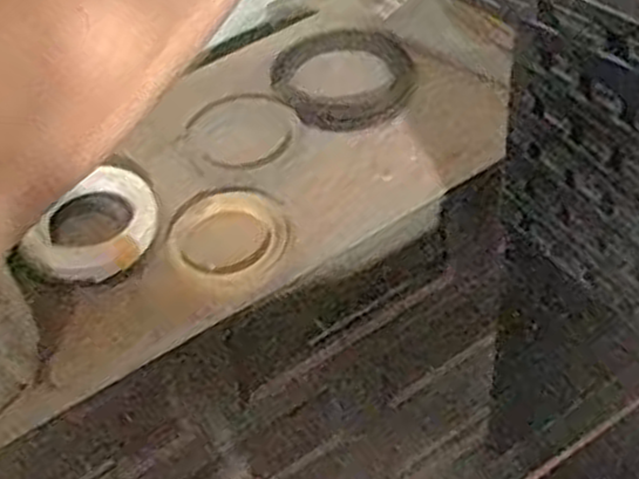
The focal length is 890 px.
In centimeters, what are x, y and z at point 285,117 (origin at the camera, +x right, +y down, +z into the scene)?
(-4.4, -15.8, 116.1)

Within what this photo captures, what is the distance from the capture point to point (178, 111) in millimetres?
1171

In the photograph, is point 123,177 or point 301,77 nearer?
point 123,177

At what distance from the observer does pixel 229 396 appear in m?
1.099

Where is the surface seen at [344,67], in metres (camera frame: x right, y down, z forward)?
(0.034, -0.235, 1.220)

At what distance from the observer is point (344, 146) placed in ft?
3.686

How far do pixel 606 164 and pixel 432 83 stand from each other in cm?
58.7

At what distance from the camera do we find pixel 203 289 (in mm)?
983

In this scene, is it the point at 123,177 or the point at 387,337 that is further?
the point at 387,337

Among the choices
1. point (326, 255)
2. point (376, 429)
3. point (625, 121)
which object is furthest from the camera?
point (376, 429)

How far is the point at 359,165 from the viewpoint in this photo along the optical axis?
3.604 feet

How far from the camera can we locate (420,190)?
3.488ft

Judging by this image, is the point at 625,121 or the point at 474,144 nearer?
the point at 625,121

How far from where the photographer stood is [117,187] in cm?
106.5

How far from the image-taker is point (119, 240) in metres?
1.000

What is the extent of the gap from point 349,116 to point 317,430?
47.0 cm

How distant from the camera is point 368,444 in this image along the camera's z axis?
1.372 m

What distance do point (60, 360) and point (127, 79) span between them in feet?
2.040

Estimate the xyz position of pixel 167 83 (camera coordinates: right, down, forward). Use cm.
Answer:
(-6.6, -6.8, 38.7)

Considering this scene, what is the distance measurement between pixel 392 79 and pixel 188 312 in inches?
17.45

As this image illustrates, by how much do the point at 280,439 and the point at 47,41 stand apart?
1028mm

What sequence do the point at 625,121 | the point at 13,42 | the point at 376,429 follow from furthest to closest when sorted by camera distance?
the point at 376,429, the point at 625,121, the point at 13,42

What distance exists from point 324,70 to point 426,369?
467 mm
